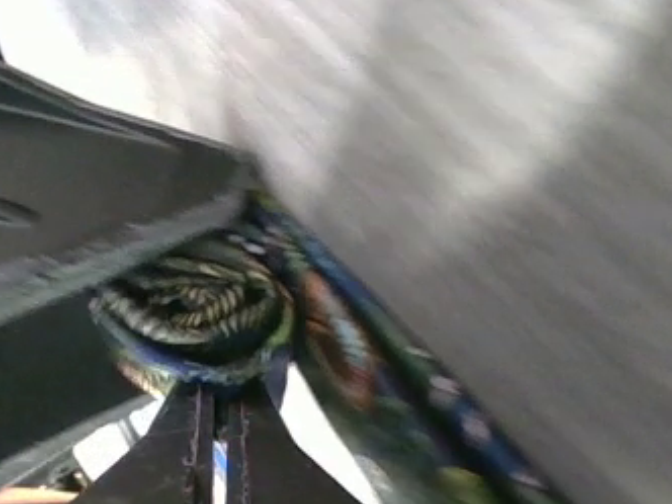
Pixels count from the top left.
Question: Depth of point (624, 292) from the viewer in cm?
Answer: 7.4 centimeters.

Question: How far apart are point (381, 84) and point (470, 490) in real space, point to point in cm?
Answer: 6.0 centimeters.

Question: How far away does point (537, 278) sit from the point where this was shot in cm?
Answer: 8.4 centimeters.

